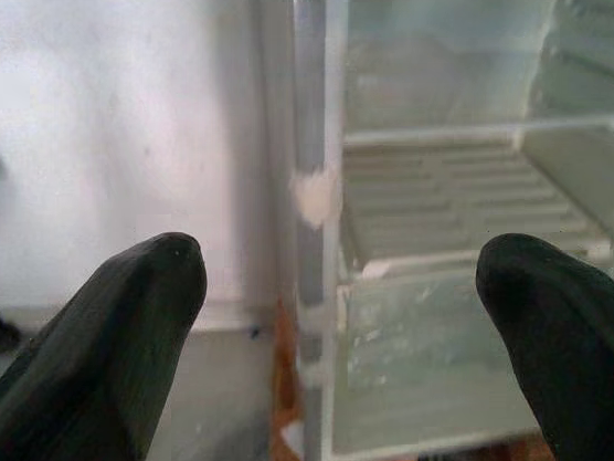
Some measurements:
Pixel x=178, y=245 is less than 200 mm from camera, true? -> Yep.
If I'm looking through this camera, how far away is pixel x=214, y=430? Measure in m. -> About 0.870 m.
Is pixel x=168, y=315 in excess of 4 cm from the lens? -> Yep.
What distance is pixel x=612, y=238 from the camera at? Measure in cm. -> About 51.1 cm.
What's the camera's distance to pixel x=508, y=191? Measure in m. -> About 0.571 m.
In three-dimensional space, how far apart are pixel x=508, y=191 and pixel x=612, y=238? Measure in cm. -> About 12.7 cm.
